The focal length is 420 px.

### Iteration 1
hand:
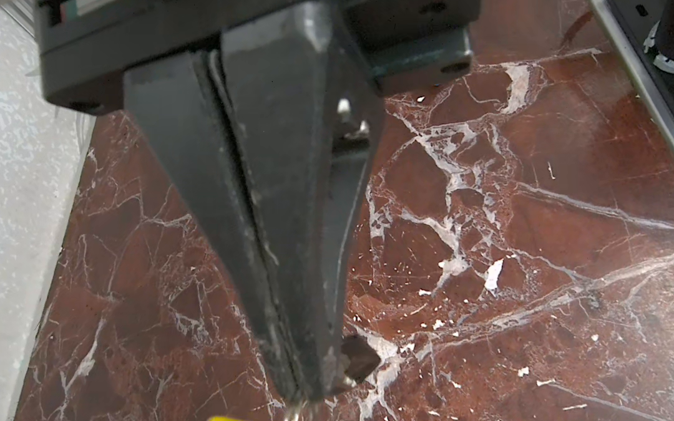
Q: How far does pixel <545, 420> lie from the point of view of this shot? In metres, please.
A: 0.328
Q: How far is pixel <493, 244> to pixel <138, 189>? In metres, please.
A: 0.459
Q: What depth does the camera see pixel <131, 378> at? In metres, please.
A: 0.437
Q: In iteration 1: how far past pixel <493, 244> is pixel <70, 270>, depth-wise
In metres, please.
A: 0.146

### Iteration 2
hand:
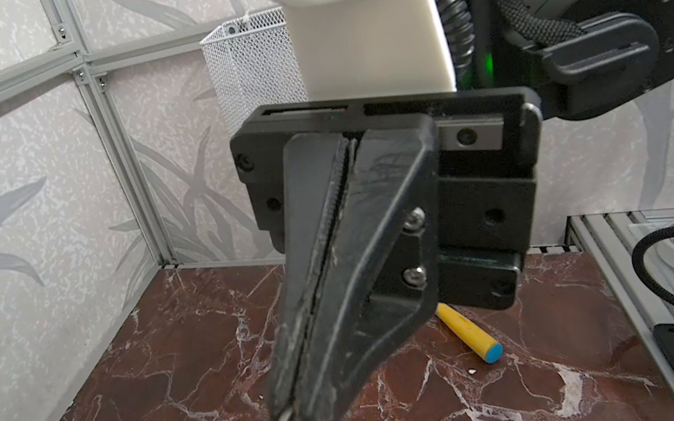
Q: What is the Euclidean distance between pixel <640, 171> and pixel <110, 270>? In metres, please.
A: 0.846
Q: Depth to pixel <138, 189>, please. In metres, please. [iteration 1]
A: 0.570
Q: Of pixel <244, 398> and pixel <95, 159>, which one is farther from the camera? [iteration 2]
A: pixel <95, 159>
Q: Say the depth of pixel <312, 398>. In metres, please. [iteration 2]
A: 0.093
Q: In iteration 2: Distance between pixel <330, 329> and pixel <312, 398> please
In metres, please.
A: 0.015
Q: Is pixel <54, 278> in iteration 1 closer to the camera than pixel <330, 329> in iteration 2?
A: no
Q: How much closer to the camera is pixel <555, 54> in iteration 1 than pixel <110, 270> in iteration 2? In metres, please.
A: 0.234
